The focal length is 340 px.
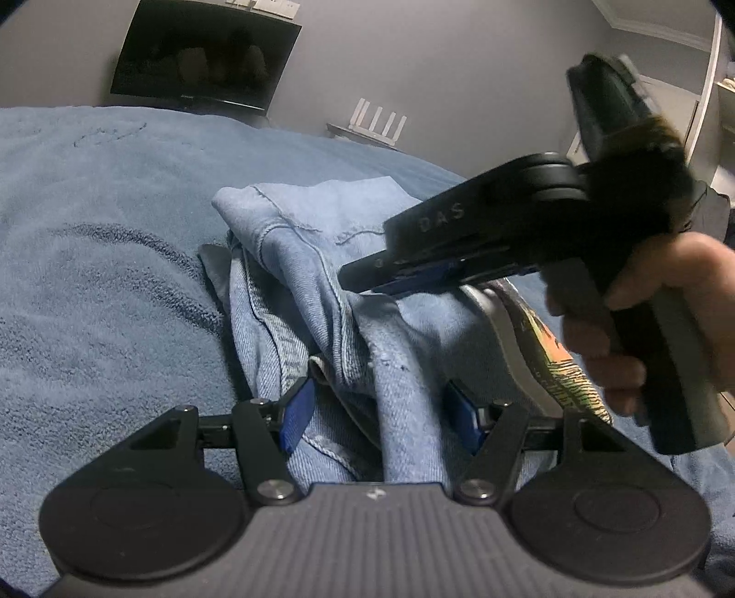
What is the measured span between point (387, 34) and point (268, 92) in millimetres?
725

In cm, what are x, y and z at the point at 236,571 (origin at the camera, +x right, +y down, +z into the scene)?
(-2.0, 4.1, 3.7)

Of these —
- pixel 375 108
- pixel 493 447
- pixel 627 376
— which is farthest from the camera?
pixel 375 108

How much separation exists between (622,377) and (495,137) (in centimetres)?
230.3

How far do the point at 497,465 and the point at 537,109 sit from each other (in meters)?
2.646

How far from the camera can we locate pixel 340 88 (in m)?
1.501

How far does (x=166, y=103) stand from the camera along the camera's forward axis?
114.0cm

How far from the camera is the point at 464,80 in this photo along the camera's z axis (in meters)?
1.667

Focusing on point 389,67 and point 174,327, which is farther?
point 389,67

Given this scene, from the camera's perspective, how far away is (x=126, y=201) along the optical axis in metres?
0.250

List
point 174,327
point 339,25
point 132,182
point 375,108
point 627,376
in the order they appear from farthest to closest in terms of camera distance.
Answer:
point 375,108, point 339,25, point 132,182, point 174,327, point 627,376

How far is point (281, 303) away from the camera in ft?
0.562

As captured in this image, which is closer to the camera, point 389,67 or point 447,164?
point 389,67

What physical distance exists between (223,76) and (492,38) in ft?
5.299

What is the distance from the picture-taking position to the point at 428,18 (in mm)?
1376

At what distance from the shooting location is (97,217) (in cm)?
20.7

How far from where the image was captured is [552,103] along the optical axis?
195.6 cm

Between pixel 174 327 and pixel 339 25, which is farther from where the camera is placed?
pixel 339 25

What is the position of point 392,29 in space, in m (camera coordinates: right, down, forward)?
(0.126, -1.460, 1.370)

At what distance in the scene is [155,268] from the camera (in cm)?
20.7

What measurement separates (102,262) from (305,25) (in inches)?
67.03

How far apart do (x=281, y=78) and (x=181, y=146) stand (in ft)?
4.199

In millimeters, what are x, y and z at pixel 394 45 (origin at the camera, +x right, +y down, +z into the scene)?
(142, -1385, 1435)
